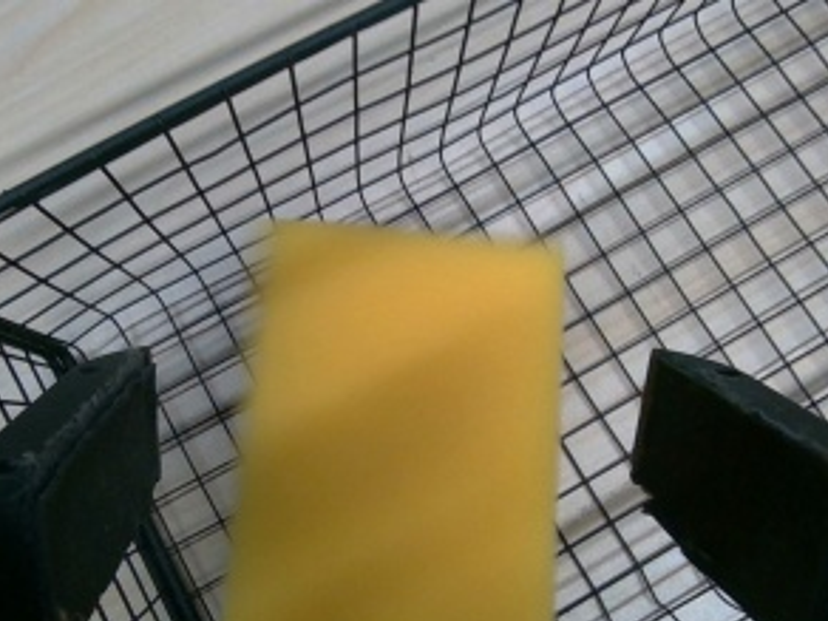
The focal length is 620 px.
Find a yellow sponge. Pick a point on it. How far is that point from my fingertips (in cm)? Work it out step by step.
Where the fingertips would meet: pixel (395, 381), depth ≈ 11.4 cm
Yellow sponge: pixel (389, 574), depth ≈ 13.0 cm
Forward = object depth - fingertip depth = 13.0 - 11.4 = 1.6 cm
Right of the fingertips ≈ 0.0 cm
Down from the fingertips ≈ 4.2 cm
Straight-line distance = √(forward² + right² + down²) = √(1.6² + 0.0² + 4.2²) = 4.5 cm
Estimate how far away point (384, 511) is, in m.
0.132
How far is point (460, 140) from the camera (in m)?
0.185
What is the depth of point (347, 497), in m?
0.133
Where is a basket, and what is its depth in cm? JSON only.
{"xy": [696, 137], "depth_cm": 18.3}
